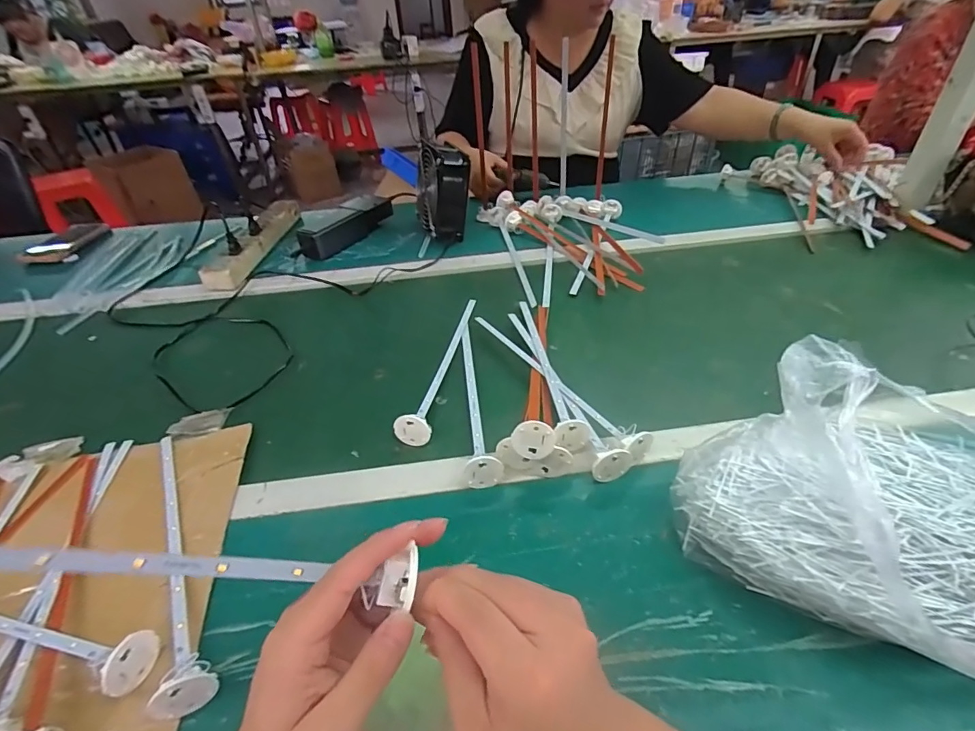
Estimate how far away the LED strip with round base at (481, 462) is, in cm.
54.5
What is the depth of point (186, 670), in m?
0.39
